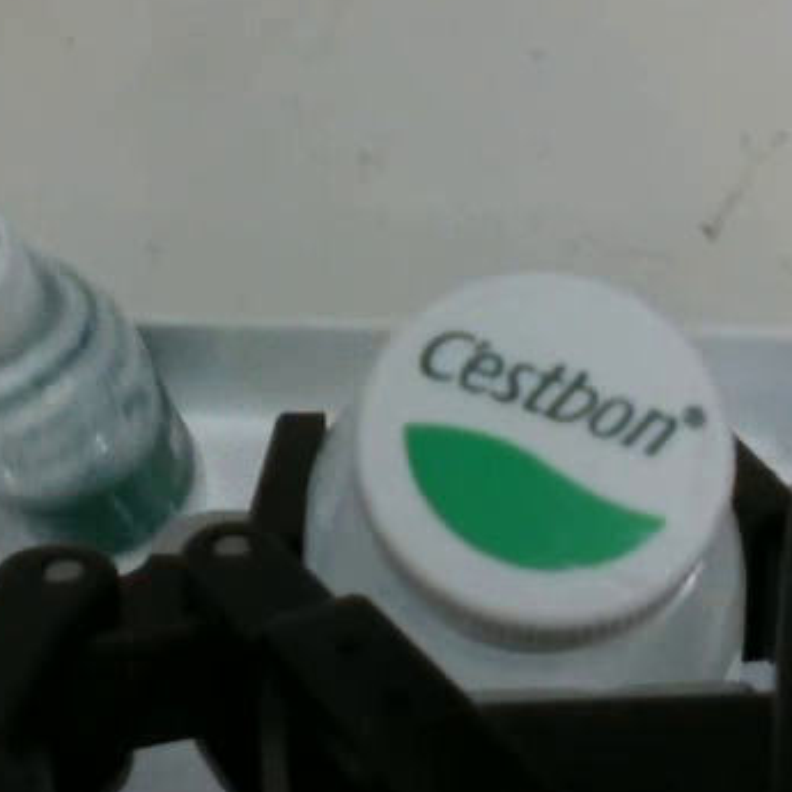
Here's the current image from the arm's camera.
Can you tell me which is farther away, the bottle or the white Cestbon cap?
Between the bottle and the white Cestbon cap, the object deeper in the scene is the bottle.
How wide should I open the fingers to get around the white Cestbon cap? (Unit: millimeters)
Side to side, the width of the white Cestbon cap is about 40 millimetres.
